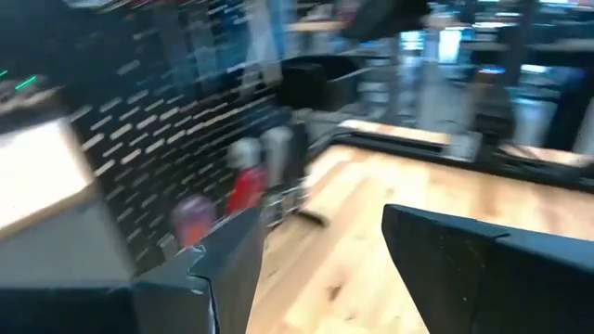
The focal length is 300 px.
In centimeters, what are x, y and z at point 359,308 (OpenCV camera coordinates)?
(8.0, 18.3, 39.5)

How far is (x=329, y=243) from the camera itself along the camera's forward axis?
1.659 feet

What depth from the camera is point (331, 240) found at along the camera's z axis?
1.673 feet

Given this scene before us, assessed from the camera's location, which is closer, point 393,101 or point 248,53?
point 248,53

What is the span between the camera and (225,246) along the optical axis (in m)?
0.074

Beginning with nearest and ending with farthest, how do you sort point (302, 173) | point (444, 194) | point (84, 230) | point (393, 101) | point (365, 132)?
point (84, 230) → point (302, 173) → point (444, 194) → point (365, 132) → point (393, 101)

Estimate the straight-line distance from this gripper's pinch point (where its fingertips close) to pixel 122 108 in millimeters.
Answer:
240

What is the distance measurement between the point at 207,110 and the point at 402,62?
2.154 metres

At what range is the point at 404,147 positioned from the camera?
768mm

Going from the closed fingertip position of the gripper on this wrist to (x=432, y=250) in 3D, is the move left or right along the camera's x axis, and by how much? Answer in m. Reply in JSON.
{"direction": "right", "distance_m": 0.024}

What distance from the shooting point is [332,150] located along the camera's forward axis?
80.9 cm

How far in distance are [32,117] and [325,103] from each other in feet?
0.861

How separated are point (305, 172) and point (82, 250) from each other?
286mm

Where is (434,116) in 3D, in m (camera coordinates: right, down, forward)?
(1.309, -0.519, 2.897)

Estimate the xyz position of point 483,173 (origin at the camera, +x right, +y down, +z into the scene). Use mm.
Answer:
(404, 8, 658)

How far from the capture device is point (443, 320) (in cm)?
7.3

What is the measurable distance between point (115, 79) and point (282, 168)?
20.3 cm

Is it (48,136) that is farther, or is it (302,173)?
(302,173)

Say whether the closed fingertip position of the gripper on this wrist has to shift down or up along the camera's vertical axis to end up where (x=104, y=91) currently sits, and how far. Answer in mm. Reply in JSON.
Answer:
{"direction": "up", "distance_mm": 85}

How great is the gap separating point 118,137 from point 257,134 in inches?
6.93

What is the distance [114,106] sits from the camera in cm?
25.9

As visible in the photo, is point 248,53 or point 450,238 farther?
point 248,53

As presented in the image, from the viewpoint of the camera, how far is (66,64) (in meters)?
0.225

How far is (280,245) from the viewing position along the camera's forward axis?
509 millimetres

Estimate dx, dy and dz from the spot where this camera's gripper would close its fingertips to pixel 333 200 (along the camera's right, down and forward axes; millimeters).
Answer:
(59, 43, 501)

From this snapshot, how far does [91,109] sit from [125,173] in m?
0.064

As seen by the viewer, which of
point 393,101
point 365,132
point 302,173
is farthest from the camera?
point 393,101
